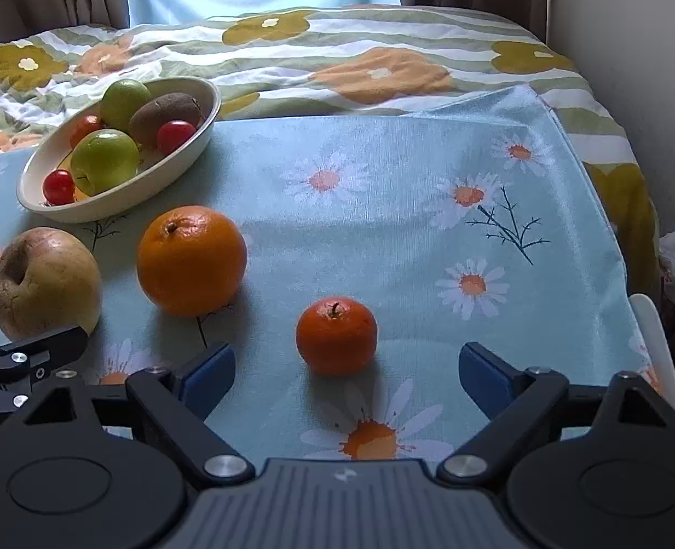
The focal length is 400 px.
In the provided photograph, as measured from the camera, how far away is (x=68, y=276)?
174 mm

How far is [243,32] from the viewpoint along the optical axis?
3.188 feet

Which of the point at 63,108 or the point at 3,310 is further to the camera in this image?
the point at 63,108

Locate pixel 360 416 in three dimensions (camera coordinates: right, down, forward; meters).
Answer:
(0.010, 0.063, 0.174)

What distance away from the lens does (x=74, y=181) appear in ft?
0.83

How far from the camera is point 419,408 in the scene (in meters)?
0.17

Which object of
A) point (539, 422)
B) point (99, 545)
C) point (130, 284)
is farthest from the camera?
point (130, 284)

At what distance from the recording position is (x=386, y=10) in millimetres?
993

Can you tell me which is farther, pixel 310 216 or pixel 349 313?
pixel 310 216

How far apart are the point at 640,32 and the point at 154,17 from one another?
1.74 m

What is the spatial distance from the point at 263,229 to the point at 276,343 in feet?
0.27

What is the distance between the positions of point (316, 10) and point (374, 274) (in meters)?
1.11

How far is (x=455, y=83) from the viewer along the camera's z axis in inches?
27.69

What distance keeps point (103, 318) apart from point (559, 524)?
24.5cm

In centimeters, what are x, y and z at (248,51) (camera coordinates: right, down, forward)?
(-22.4, -55.1, 89.4)

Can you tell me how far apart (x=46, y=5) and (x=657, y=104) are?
209.1 centimetres

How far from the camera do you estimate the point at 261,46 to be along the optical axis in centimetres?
90.5

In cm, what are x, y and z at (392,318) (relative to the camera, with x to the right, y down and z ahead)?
(2.7, 2.2, 20.4)

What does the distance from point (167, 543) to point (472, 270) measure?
204 millimetres

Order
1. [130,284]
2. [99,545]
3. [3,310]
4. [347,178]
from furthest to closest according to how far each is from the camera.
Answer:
1. [347,178]
2. [130,284]
3. [3,310]
4. [99,545]

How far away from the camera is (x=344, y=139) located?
12.02 inches

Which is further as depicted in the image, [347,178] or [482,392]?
[347,178]

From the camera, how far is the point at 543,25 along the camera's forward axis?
106.2 centimetres
